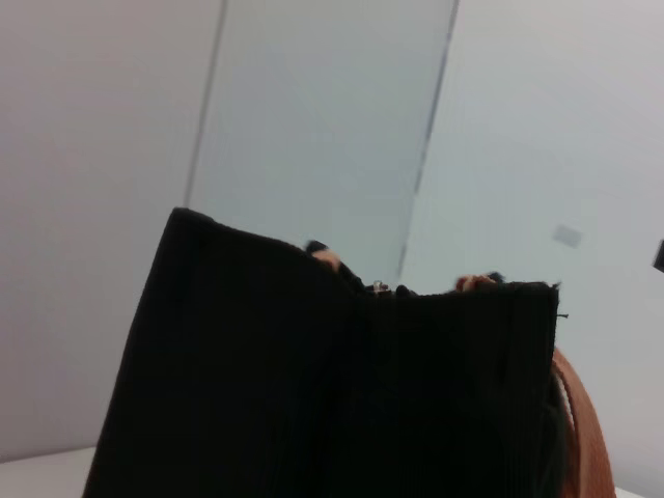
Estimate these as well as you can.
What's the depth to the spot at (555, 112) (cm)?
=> 79.7 centimetres
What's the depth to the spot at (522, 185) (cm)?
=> 80.9 centimetres
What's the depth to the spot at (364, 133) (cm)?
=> 74.2 centimetres
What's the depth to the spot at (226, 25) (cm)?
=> 53.1 centimetres
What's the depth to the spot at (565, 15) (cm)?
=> 80.1 centimetres
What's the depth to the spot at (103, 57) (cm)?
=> 44.3 centimetres
